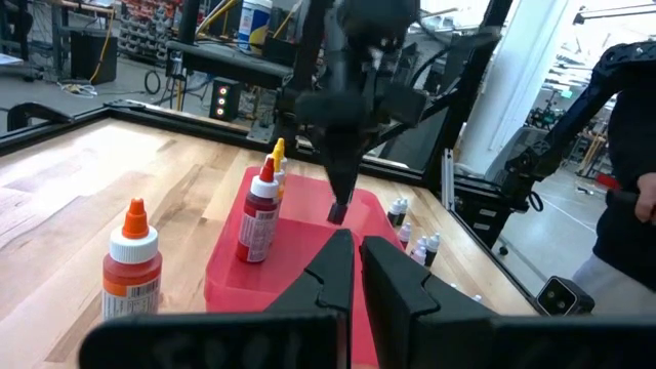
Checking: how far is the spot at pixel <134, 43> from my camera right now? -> 391.9 cm.
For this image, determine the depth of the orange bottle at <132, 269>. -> 22.9 cm.
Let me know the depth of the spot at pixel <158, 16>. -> 377.9 cm.
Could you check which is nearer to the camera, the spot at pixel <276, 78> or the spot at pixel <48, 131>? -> The spot at pixel <48, 131>.
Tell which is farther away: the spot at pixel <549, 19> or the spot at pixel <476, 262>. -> The spot at pixel <549, 19>.
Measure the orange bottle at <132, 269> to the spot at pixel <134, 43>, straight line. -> 465.1 cm.
